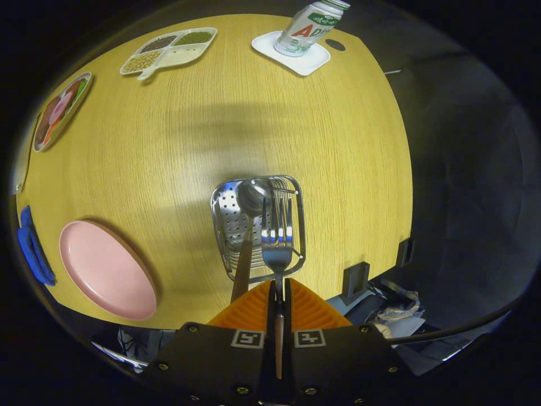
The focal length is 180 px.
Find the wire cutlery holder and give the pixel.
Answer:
[301, 225]

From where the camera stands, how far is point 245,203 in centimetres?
22.2

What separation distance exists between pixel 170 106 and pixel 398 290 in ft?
4.57

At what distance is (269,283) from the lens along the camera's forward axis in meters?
0.13

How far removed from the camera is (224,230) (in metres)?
0.22

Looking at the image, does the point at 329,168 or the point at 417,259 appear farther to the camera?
the point at 417,259

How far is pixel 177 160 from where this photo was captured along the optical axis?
214 millimetres

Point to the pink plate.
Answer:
(107, 270)

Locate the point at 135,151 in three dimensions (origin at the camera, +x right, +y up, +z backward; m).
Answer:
(-0.195, 0.083, -0.194)

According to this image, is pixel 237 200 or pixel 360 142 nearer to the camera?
pixel 237 200

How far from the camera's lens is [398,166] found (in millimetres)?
310

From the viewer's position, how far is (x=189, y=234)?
22.9 cm

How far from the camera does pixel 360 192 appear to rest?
290mm

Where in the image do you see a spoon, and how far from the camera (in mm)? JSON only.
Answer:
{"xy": [252, 200], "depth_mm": 221}

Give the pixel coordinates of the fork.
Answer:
[277,248]

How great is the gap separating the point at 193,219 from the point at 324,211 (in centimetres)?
19.4

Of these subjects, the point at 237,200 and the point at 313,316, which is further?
the point at 237,200

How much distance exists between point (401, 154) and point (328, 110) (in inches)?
8.15

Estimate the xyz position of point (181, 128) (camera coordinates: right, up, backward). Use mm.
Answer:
(-125, 117, -209)

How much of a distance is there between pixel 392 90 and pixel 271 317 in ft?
1.83

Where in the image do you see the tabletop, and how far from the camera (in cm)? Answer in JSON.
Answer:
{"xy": [200, 140], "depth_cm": 21.9}

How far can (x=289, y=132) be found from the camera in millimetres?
247
